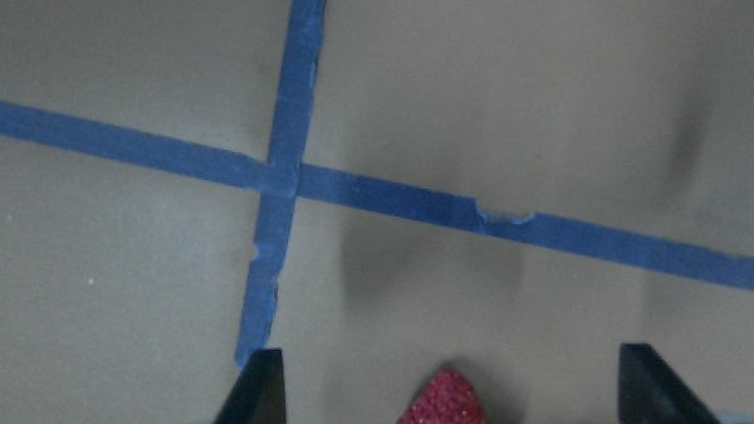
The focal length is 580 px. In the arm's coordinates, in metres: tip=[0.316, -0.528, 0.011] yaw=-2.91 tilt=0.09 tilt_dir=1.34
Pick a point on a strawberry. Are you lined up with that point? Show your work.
Strawberry: pixel (445, 420)
Going straight down, the gripper lands at: (446, 337)
Offset right in the picture ≈ -0.001 m
Offset up in the picture ≈ -0.015 m
Picture right, in the arm's axes = (cos(yaw), sin(yaw)) = (cos(-2.91), sin(-2.91)) = (-0.973, -0.230)
Picture up, in the arm's axes = (-sin(yaw), cos(yaw)) = (0.230, -0.973)
Move = offset right · picture right + offset up · picture up = -0.001 · (-0.973, -0.230) + (-0.015) · (0.230, -0.973) = (-0.002, 0.015) m
Goal = tip + move = (0.316, -0.528) + (-0.002, 0.015) = (0.314, -0.513) m
Length of the move = √((-0.002)² + 0.015²) = 0.015 m
Lined up (within 0.02 m)? 0.015 < 0.02, so yes
